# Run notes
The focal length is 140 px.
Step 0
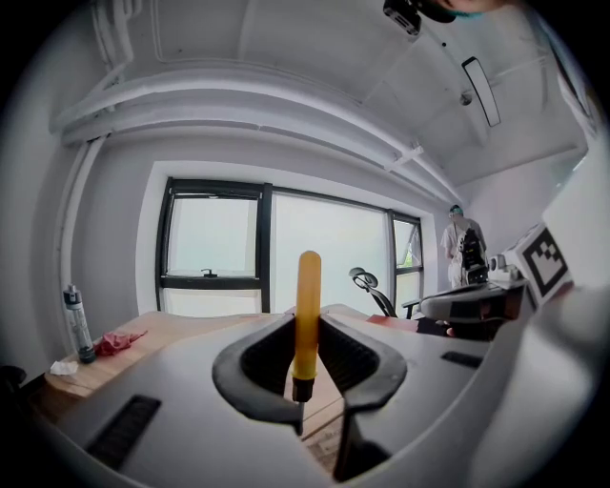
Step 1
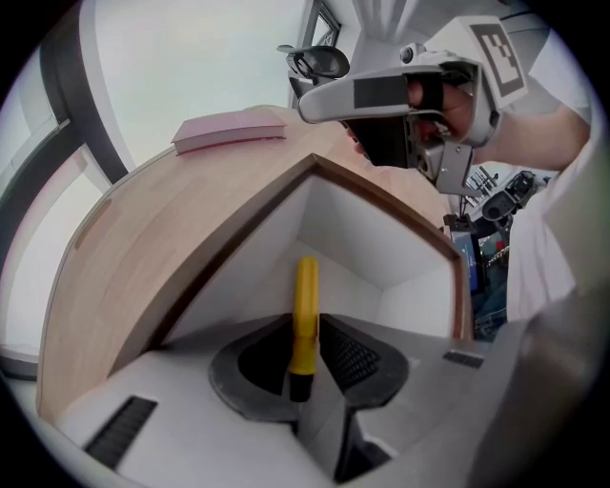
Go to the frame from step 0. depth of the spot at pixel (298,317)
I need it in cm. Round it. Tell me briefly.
Estimated at 10 cm.

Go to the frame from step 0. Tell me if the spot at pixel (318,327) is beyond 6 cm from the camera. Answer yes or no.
yes

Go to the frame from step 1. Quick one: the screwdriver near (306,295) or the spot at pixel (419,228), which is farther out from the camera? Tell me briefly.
The screwdriver near (306,295) is the more distant one.

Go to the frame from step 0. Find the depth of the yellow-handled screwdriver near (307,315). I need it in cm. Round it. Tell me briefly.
Depth: 10 cm.

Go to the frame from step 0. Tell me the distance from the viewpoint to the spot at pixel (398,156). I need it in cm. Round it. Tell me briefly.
The spot at pixel (398,156) sits about 110 cm away.

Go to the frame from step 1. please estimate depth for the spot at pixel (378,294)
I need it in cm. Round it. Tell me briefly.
About 14 cm.

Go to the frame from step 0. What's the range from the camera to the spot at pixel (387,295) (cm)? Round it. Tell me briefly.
Around 182 cm.

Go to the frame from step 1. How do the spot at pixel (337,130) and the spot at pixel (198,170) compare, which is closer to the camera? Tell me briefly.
Closer: the spot at pixel (198,170)

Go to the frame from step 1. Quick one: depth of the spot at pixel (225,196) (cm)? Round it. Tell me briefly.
17 cm or so.

